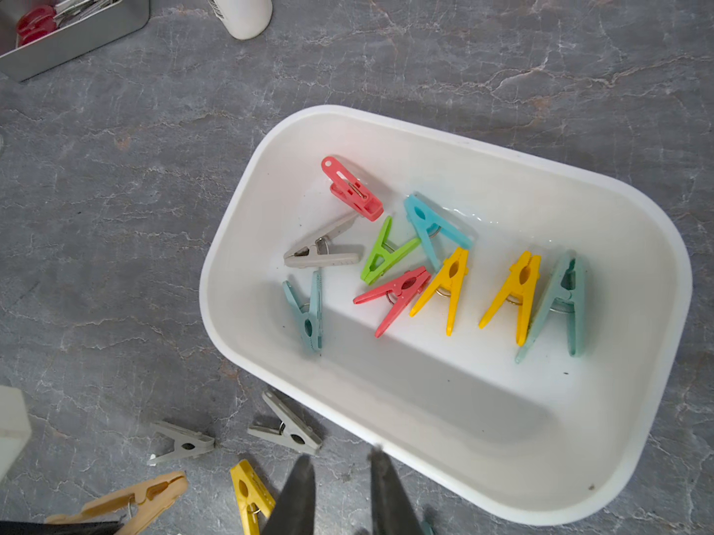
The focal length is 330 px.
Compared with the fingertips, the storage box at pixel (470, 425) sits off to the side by 0.086m right.
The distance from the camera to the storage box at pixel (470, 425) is 0.216m.
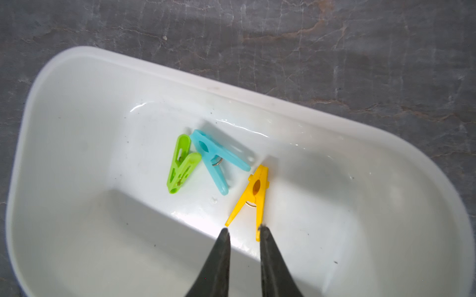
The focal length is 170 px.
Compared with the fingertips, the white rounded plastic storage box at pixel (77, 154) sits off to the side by 0.135m left.
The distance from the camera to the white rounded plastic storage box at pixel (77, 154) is 0.137m.
